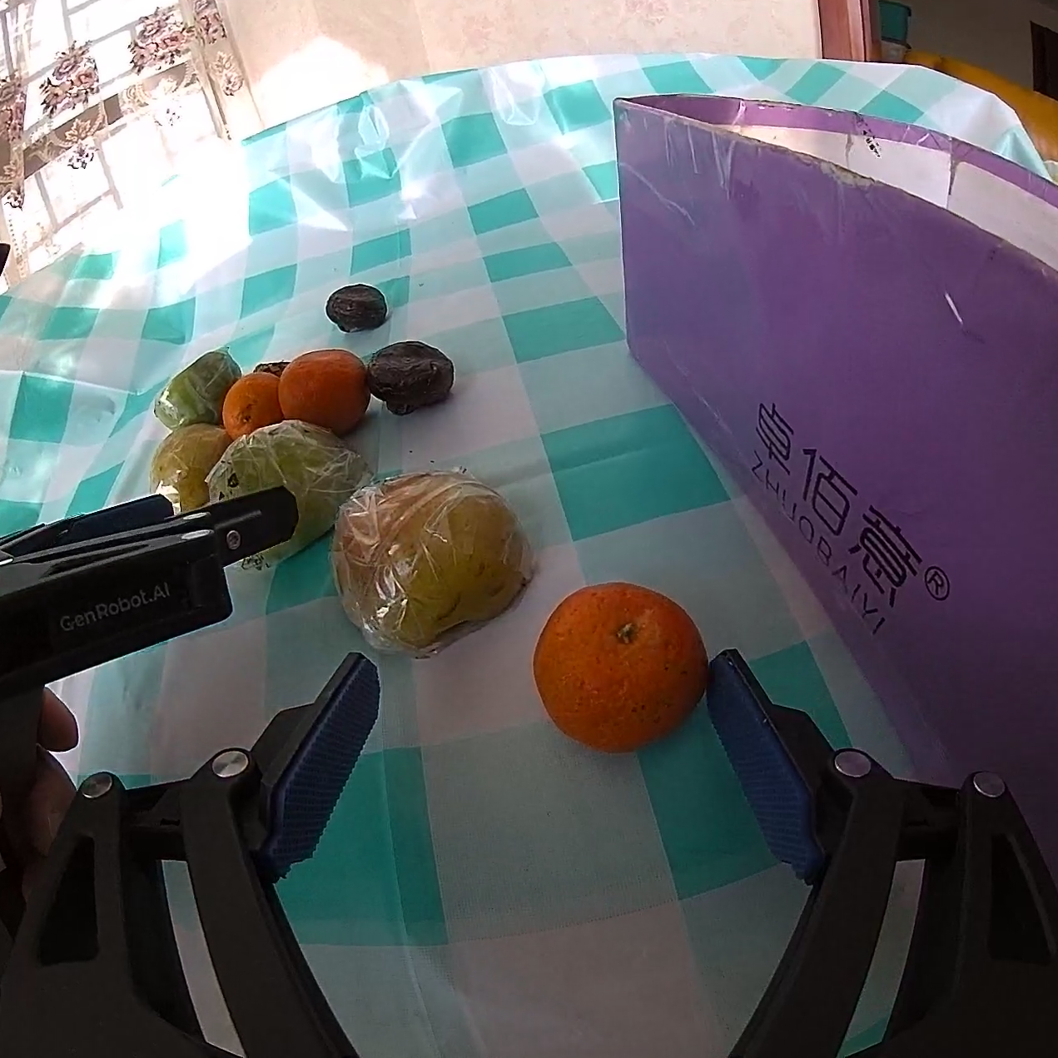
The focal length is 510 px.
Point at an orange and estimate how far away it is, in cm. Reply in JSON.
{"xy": [618, 658], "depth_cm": 10.6}
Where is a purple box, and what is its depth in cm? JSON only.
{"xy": [946, 375], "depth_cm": 5.9}
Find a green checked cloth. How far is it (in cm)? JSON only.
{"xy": [507, 891], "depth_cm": 10.3}
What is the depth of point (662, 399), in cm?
20.6
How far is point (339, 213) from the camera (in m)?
0.411
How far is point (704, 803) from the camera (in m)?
0.110
